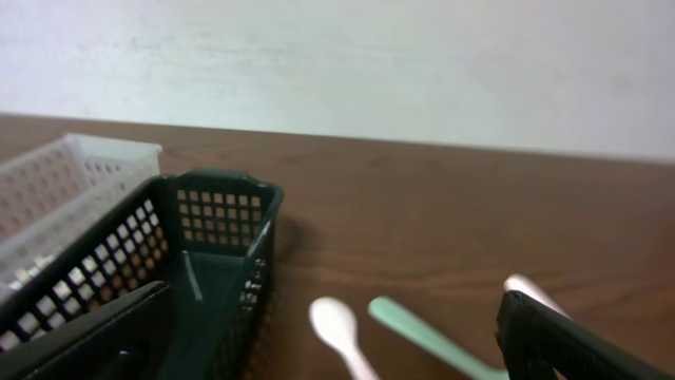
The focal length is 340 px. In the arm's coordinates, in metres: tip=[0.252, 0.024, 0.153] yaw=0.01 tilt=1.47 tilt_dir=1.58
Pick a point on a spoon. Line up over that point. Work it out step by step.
Spoon: pixel (331, 315)
Spot straight below the gripper: below the image
Gap right in the image ≈ -0.008 m
Gap up in the image ≈ 0.133 m
Image right, in the arm's axes = (cos(yaw), sin(yaw)) = (cos(0.01), sin(0.01)) = (1.000, 0.010)
Image up, in the arm's axes = (-sin(yaw), cos(yaw)) = (-0.010, 1.000)
Move = gap right × image right + gap up × image up = -0.008 × (1.000, 0.010) + 0.133 × (-0.010, 1.000) = (-0.009, 0.133) m
New position = tip + move = (0.252, 0.024) + (-0.009, 0.133) = (0.243, 0.157) m
Length of the move = √((-0.009)² + 0.133²) = 0.133 m
Lined up to begin with (within 0.02 m)? 0.133 ≥ 0.02, so no
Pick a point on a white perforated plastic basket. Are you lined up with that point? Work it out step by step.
White perforated plastic basket: pixel (69, 179)
Spot straight below the gripper: below the image
Gap right in the image ≈ -0.298 m
Gap up in the image ≈ 0.263 m
Image right, in the arm's axes = (cos(yaw), sin(yaw)) = (cos(0.01), sin(0.01)) = (1.000, 0.010)
Image up, in the arm's axes = (-sin(yaw), cos(yaw)) = (-0.010, 1.000)
Move = gap right × image right + gap up × image up = -0.298 × (1.000, 0.010) + 0.263 × (-0.010, 1.000) = (-0.301, 0.260) m
New position = tip + move = (0.252, 0.024) + (-0.301, 0.260) = (-0.049, 0.284) m
Length of the move = √((-0.301)² + 0.260²) = 0.398 m
Lined up (within 0.02 m)? 0.398 ≥ 0.02, so no
